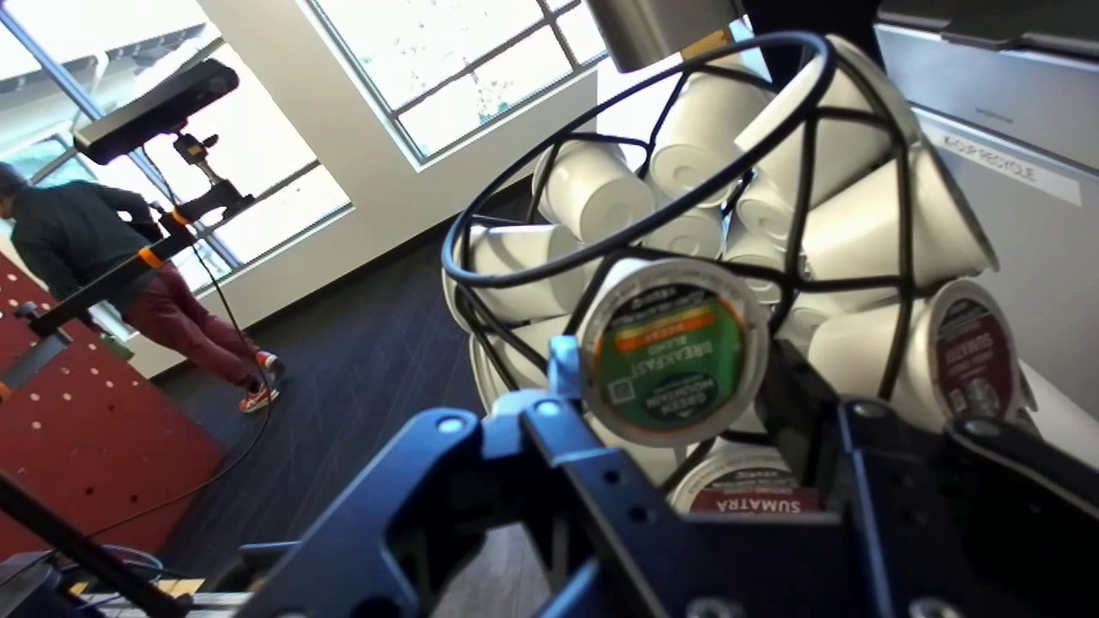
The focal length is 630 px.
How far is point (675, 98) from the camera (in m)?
0.28
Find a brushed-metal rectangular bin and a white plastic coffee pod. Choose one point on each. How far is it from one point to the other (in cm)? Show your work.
Brushed-metal rectangular bin: at (1047, 283), depth ≈ 30.3 cm
White plastic coffee pod: at (673, 356), depth ≈ 15.9 cm
Offset in the image plane ≈ 20.8 cm
Depth offset = 30.3 - 15.9 = 14.4 cm
Distance = √(offset in the image plane² + depth offset²) = √(20.8² + 14.4²) = 25.3 cm
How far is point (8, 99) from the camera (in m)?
3.96
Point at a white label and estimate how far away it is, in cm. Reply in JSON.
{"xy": [1005, 163], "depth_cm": 28.6}
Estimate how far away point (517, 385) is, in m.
0.23
